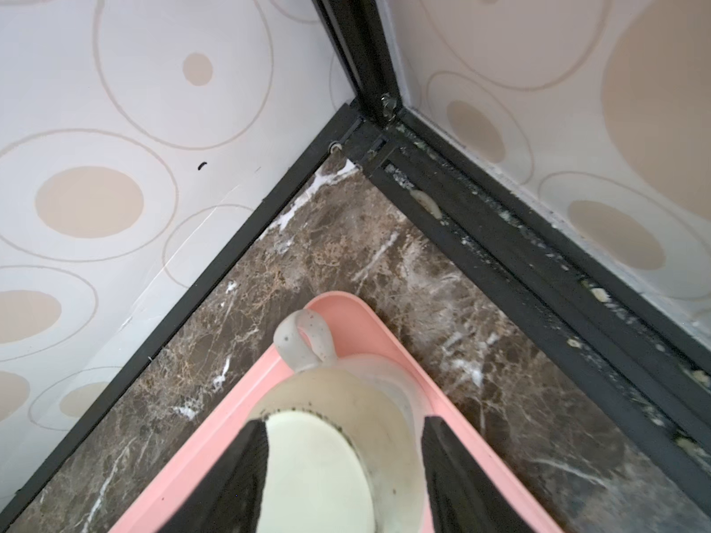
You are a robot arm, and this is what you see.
1. How much farther than the spot at [580, 427] is the spot at [324, 218] from the camera in centimeters? Roughly is fine.
By about 7 cm.
2. What's the depth to the spot at [521, 352] in centimeters? Roughly is fine.
It's 18 cm away.
3. So how far away from us is the spot at [108, 195] in this picture in centimeters? Roughly is fine.
Estimated at 20 cm.
4. Which one's further back, the spot at [153, 206] or the spot at [317, 379]?
That would be the spot at [153, 206].
5. Report the depth value at the spot at [212, 119]. Use centimeters. Roughly is fine.
About 21 cm from the camera.
